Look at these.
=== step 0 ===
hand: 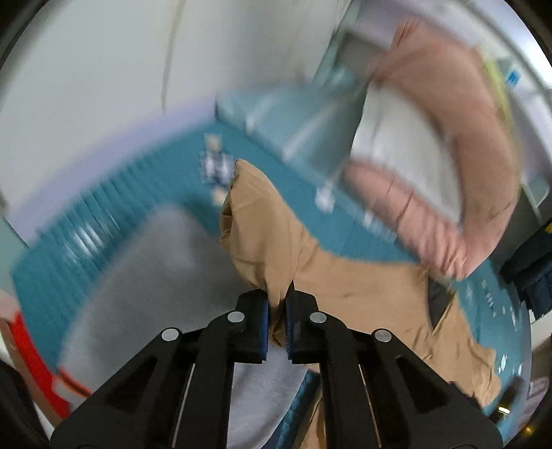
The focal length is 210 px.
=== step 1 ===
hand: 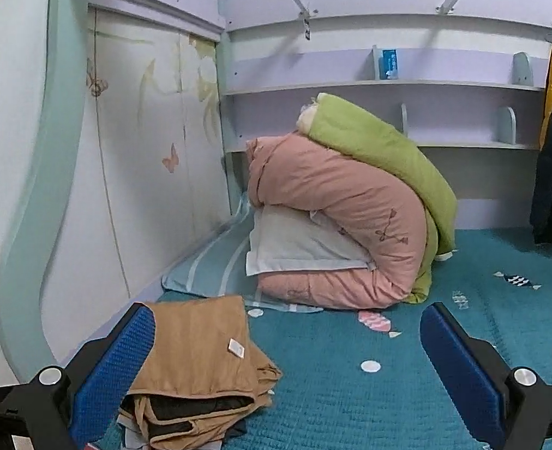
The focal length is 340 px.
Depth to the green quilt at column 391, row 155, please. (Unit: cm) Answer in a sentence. The estimated depth of the green quilt at column 391, row 155 from the camera is 92.6 cm.
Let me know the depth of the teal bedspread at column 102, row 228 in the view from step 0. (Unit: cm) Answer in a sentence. In camera coordinates, the teal bedspread at column 102, row 228 in the view from step 0 has a depth of 21.6 cm.
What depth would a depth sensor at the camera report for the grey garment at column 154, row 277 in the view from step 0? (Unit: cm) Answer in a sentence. The distance between the lens and the grey garment at column 154, row 277 in the view from step 0 is 17.5 cm.
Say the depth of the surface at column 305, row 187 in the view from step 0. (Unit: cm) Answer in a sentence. Seen from the camera, the surface at column 305, row 187 in the view from step 0 lies at a depth of 42.6 cm.
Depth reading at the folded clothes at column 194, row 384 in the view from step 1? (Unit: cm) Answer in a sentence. The depth of the folded clothes at column 194, row 384 in the view from step 1 is 49.7 cm.
